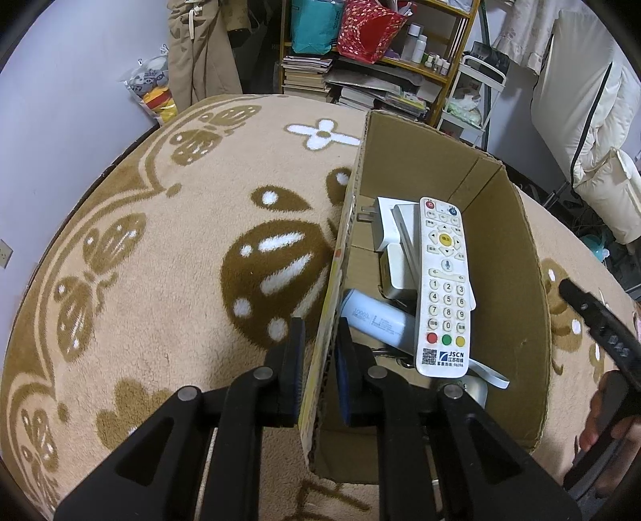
Q1. the spot at pixel (x=284, y=163) further than 8.2in from cam
Yes or no?
A1. yes

Q2. What's the straight distance from the spot at pixel (x=154, y=147) over to the spot at pixel (x=284, y=163)? (Unit: inches)
A2. 9in

Q3. Find the distance between the spot at pixel (x=526, y=267) and the spot at pixel (x=211, y=207). (Unit: inches)
A3. 11in

Q4. How far is the spot at pixel (x=154, y=147) from where the picture was taken? (Unit: inches)
A4. 12in

